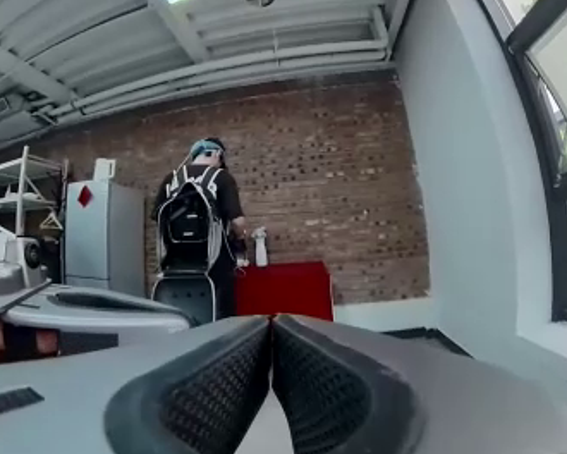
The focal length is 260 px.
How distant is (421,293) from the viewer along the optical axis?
2.198 metres

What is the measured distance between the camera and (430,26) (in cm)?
139.8

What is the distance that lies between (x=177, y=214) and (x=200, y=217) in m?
0.120

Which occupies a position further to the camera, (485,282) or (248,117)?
(248,117)

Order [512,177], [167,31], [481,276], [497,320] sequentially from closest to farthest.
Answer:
[512,177]
[497,320]
[481,276]
[167,31]

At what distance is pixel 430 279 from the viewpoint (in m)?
2.186

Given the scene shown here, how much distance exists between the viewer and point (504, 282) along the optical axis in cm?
115.4

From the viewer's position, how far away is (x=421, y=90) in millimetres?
1824

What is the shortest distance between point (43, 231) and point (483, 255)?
371.1cm

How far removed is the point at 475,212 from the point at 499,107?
2.050ft

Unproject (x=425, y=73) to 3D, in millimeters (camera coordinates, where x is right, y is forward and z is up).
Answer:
(1145, 1690, 1172)

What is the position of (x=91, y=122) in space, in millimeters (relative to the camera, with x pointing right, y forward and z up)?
(-2402, 2612, 1214)

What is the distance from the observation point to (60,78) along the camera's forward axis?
2157 millimetres

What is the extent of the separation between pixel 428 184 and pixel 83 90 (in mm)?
4032

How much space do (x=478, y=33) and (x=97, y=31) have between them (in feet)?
10.171

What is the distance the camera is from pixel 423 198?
218.6 centimetres

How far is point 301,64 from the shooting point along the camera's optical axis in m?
2.082

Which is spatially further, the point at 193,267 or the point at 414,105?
the point at 414,105

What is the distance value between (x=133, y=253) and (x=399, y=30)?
10.771 ft

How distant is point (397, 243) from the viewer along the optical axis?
7.343 ft

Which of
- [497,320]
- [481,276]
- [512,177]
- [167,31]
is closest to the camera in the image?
[512,177]

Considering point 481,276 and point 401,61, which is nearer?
point 481,276

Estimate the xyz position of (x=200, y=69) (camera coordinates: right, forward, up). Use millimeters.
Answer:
(-762, 2019, 1409)
